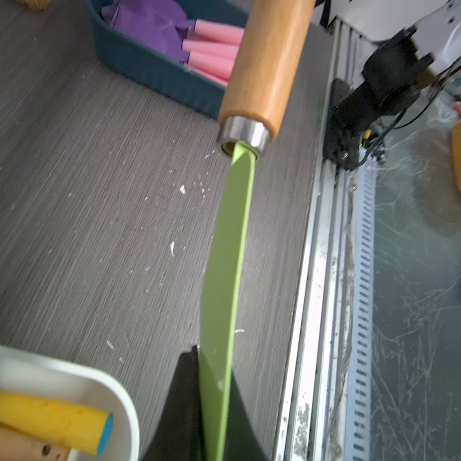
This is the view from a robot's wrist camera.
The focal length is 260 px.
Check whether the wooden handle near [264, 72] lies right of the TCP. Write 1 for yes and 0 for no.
1

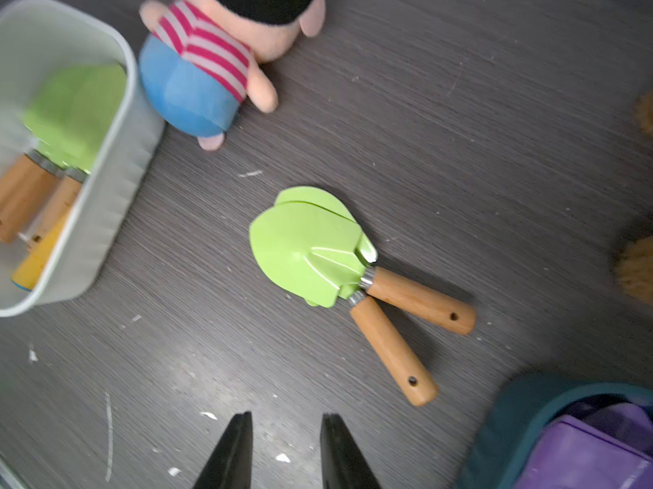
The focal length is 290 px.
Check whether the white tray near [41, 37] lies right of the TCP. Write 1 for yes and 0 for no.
0

